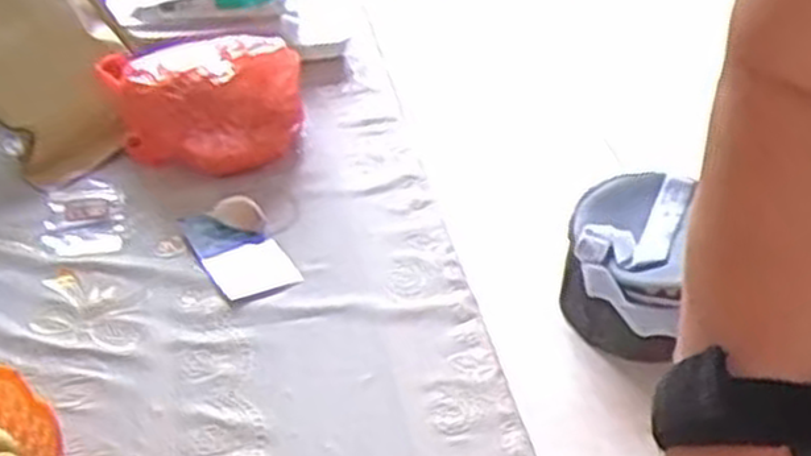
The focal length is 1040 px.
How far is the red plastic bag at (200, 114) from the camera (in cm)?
76.7
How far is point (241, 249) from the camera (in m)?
0.679
